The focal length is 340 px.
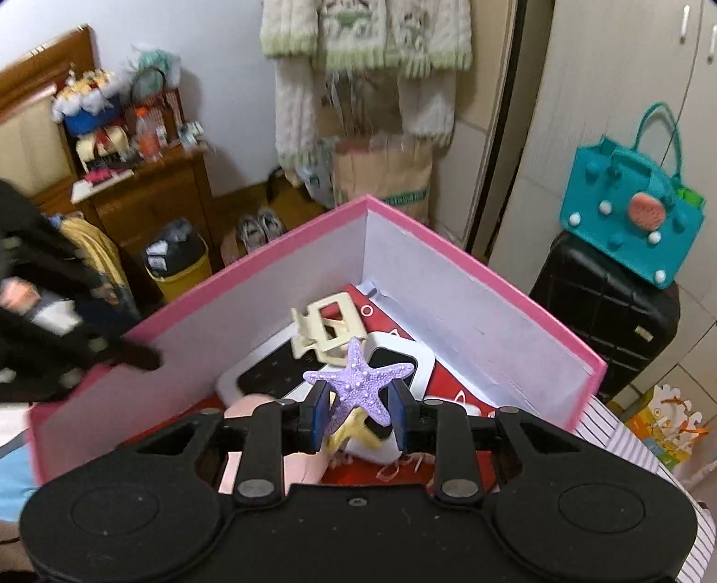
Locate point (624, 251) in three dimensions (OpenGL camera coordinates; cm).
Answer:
(57.1, 9.5, -57.6)

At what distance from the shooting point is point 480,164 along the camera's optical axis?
1076mm

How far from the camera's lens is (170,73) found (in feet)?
3.02

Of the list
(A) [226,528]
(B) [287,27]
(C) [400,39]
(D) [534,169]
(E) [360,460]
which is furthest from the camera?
(D) [534,169]

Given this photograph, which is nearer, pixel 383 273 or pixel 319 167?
pixel 383 273

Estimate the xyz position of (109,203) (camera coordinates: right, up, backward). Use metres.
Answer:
(-0.782, 0.290, -0.858)

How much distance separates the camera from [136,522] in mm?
39

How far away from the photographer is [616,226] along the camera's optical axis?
567 millimetres

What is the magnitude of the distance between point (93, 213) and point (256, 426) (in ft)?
3.79

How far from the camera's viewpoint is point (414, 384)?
0.811 ft

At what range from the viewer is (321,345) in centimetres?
24.3

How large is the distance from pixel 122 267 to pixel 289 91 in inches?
29.07

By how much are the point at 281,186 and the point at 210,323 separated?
5.184 ft

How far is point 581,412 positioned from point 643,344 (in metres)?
0.67

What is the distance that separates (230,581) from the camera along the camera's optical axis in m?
0.03

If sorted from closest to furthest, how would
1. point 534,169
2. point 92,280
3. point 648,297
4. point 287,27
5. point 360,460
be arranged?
point 92,280 → point 360,460 → point 648,297 → point 287,27 → point 534,169

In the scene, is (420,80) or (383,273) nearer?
(383,273)

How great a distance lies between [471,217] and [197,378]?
1.18 m

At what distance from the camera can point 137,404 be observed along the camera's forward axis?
0.20 m

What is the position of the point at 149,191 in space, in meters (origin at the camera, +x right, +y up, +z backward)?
(-0.665, 0.327, -0.924)

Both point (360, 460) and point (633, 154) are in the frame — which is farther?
point (633, 154)

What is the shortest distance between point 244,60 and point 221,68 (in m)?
0.10

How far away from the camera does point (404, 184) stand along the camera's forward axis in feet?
3.57
